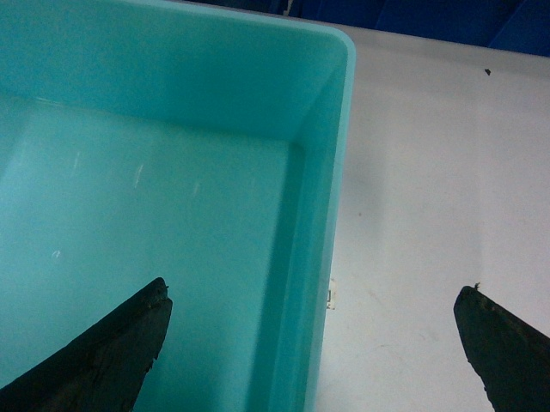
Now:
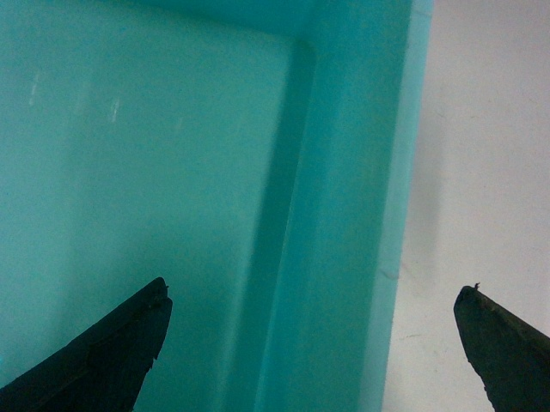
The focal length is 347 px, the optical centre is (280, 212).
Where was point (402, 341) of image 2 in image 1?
[375, 350]
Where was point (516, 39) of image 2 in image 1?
[444, 131]
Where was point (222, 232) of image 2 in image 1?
[242, 275]
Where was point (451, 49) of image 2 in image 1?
[398, 140]
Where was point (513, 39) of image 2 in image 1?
[441, 131]
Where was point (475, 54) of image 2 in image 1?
[415, 143]
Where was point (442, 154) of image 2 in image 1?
[396, 214]
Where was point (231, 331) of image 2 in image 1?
[251, 347]
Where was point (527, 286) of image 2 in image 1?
hidden
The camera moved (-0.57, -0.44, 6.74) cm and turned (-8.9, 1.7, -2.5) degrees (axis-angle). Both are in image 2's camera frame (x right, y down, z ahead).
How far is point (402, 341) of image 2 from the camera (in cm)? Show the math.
In image 1: (375, 350)
Lens distortion: small
Corrected for the turn = (375, 350) rotated by (8.9, -1.7, 2.5) degrees = (355, 294)
Shift in x = 355 - 402 = -47 px
Pixels from centre = 355 - 280 = 75 px
Depth = (focal length × move right - pixels from centre × move ahead) / shift = (347 × (-0.57) - 75 × 6.74) / (-47) = (-197.79 - 505.5) / (-47) = -703.29 / (-47) = 15.0 cm
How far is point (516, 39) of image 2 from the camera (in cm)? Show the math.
In image 1: (444, 131)
Lens distortion: small
Corrected for the turn = (444, 131) rotated by (8.9, -1.7, 2.5) degrees = (444, 81)
Shift in x = 444 - 516 = -72 px
Pixels from centre = 444 - 280 = 164 px
Depth = (focal length × move right - pixels from centre × move ahead) / shift = (347 × (-0.57) - 164 × 6.74) / (-72) = (-197.79 - 1105.36) / (-72) = -1303.15 / (-72) = 18.1 cm
